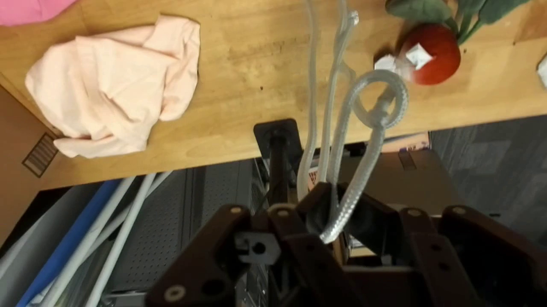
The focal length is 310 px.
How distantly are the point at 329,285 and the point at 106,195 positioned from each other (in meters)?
1.458

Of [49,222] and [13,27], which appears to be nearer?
[13,27]

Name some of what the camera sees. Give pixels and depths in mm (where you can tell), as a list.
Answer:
- cord [359,183]
- pale peach cloth [110,87]: 439 mm

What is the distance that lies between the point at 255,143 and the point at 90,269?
38.97 inches

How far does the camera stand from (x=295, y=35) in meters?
0.437

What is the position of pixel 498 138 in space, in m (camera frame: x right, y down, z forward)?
(1.368, -0.100, 1.915)

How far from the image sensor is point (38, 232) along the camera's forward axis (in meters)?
1.177

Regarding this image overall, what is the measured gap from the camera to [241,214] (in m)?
0.118

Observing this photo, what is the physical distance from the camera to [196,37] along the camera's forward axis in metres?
0.434

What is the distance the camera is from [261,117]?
1.771 feet

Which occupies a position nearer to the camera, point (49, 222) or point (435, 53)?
point (435, 53)

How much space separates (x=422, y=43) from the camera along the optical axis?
38.7 cm

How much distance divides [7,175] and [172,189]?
2.962 ft

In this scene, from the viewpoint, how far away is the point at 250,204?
1.294m

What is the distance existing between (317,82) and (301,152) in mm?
145

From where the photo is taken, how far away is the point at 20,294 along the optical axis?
109.3cm

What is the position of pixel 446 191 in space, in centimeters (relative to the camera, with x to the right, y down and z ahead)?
(50.7, 10.8, 92.6)

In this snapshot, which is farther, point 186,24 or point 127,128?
point 127,128
